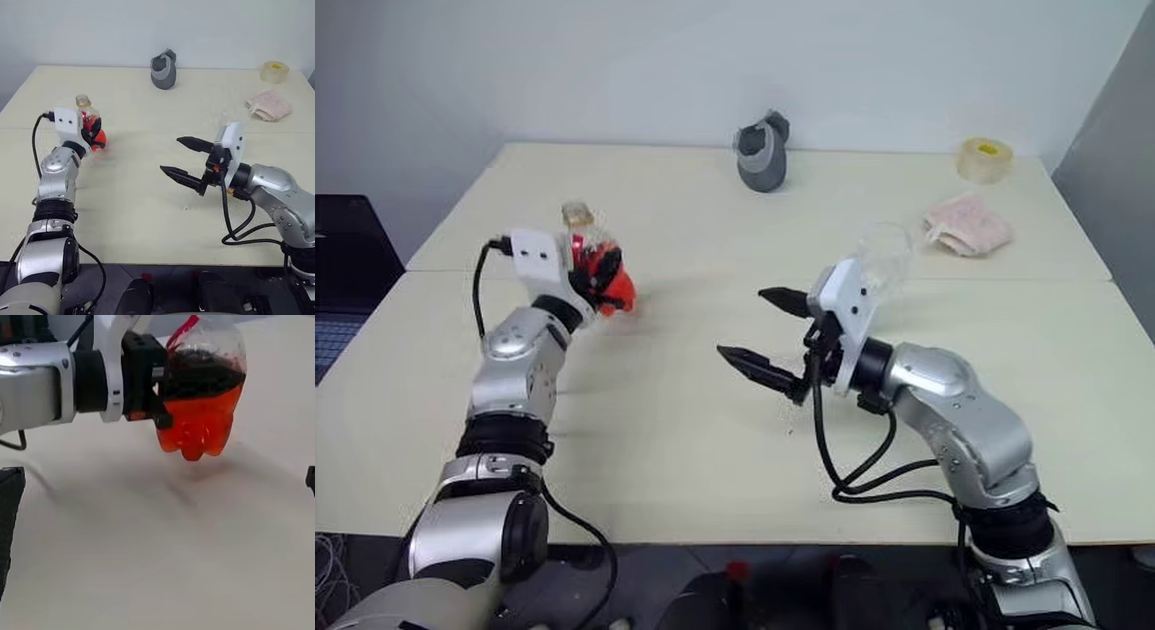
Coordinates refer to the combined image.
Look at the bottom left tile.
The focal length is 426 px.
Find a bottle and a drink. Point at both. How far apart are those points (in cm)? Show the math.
Bottle: at (203, 376), depth ≈ 31.7 cm
Drink: at (199, 423), depth ≈ 34.2 cm
Offset in the image plane ≈ 3.5 cm
Depth offset = 34.2 − 31.7 = 2.5 cm
Straight-line distance = √(offset in the image plane² + depth offset²) = √(3.5² + 2.5²) = 4.3 cm
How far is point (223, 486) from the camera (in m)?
0.365
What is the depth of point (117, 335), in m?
0.298
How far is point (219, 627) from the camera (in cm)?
25.2
